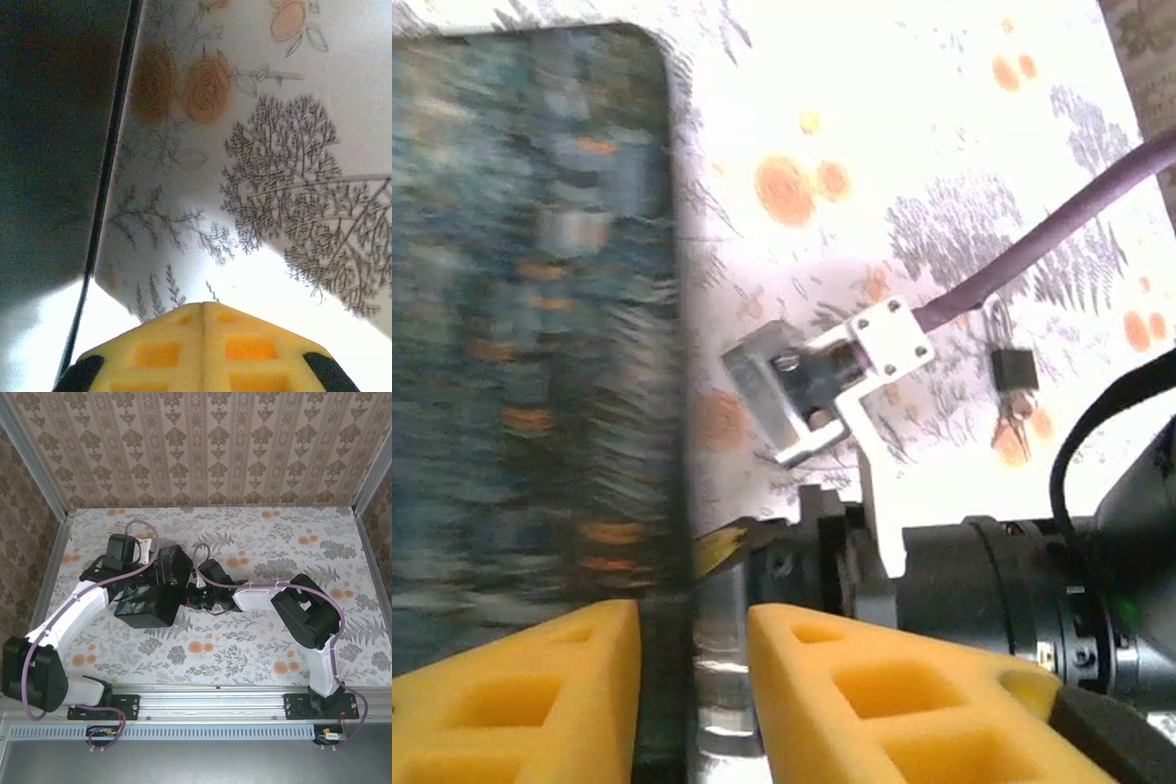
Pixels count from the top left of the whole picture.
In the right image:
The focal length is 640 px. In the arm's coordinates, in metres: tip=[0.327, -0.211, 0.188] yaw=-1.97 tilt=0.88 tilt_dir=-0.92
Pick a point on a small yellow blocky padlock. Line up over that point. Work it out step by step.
Small yellow blocky padlock: at (721, 547)
Going straight down, the gripper lands at: (723, 626)
Gap right in the picture ≈ 0.057 m
Gap up in the picture ≈ 0.016 m
Picture right, in the arm's axes = (cos(yaw), sin(yaw)) = (cos(-1.97), sin(-1.97)) = (-0.389, -0.921)
Picture up, in the arm's axes = (-sin(yaw), cos(yaw)) = (0.921, -0.389)
Move = gap right × picture right + gap up × picture up = 0.057 × (-0.389, -0.921) + 0.016 × (0.921, -0.389) = (-0.007, -0.059) m
New position = tip + move = (0.327, -0.211) + (-0.007, -0.059) = (0.320, -0.270) m
Length of the move = √((-0.007)² + (-0.059)²) = 0.059 m
Lined up before the move (within 0.02 m)? 0.059 ≥ 0.02, so no
